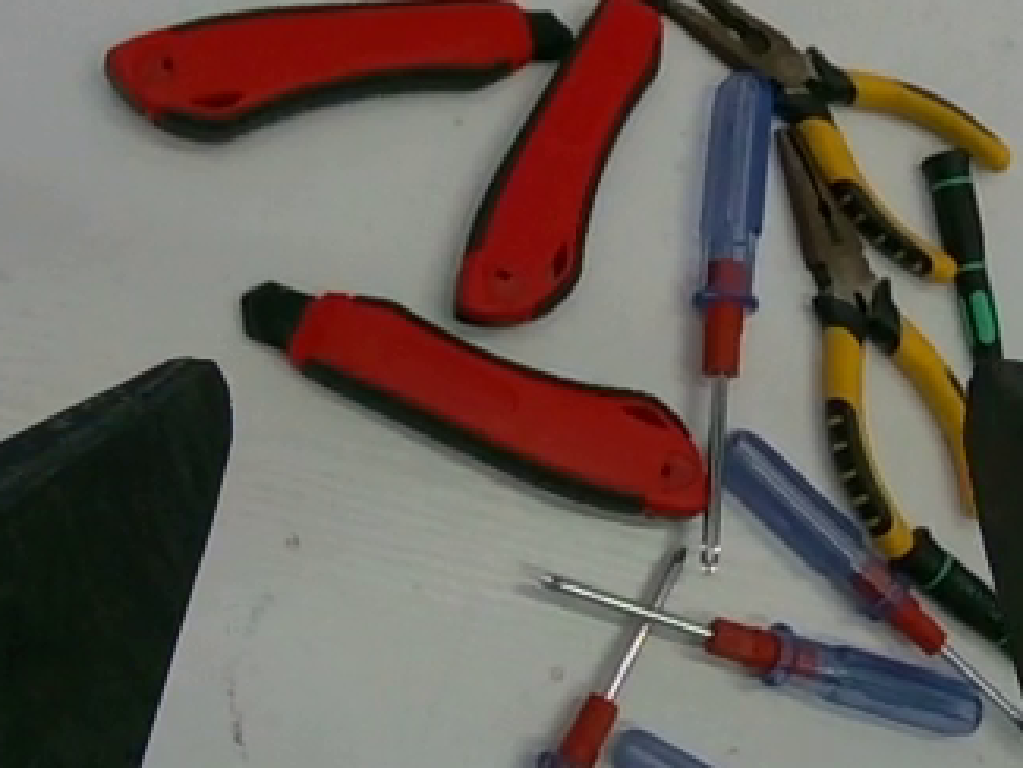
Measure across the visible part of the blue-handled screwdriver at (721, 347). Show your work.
Actual span ≈ 18.0 cm
Edges: (702, 564), (745, 75)
Apparent span = √((745 − 702)² + (564 − 75)²) = 491 px
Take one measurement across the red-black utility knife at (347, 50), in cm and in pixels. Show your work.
Actual span ≈ 14.6 cm
Edges: (123, 97), (536, 12)
Apparent span = √((536 − 123)² + (97 − 12)²) = 422 px
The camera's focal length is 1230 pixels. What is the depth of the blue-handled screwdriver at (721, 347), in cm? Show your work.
Depth = focal length × actual span / apparent span = 1230 × 18.0 / 491 = 45.1 cm
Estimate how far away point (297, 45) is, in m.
0.400
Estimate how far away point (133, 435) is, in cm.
12.3
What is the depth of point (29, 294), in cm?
36.6
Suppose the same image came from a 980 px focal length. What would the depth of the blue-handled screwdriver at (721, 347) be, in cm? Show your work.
Depth = focal length × actual span / apparent span = 980 × 18.0 / 491 = 35.9 cm
